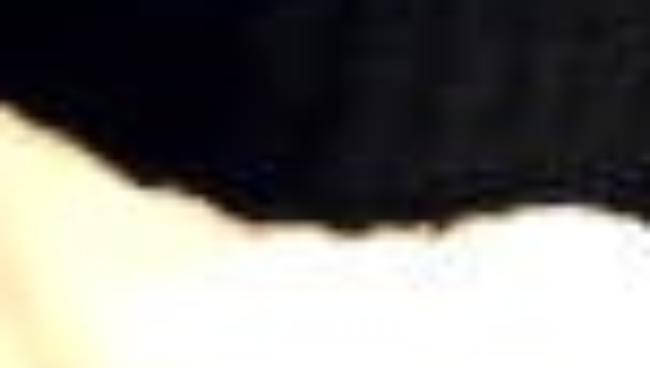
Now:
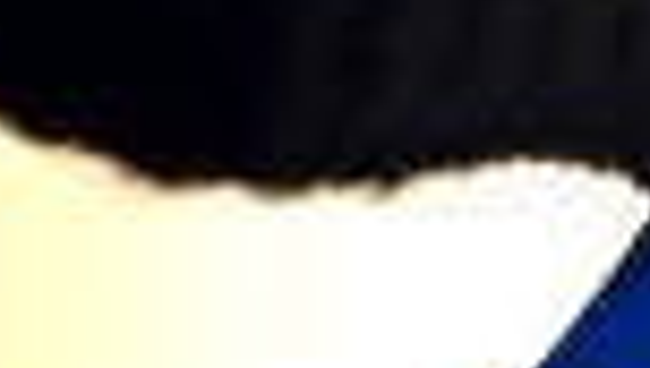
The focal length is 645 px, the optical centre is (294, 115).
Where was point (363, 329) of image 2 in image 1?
out of view
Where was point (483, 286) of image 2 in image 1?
out of view
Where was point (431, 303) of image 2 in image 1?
out of view
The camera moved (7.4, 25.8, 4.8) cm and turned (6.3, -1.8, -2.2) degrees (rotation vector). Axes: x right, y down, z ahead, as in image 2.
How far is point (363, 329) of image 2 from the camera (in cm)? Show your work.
Same point in image 1: out of view, so can't triangulate
Depth ≈ 18.5 cm
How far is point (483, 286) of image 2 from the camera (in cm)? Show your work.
Same point in image 1: out of view, so can't triangulate
Depth ≈ 20.4 cm
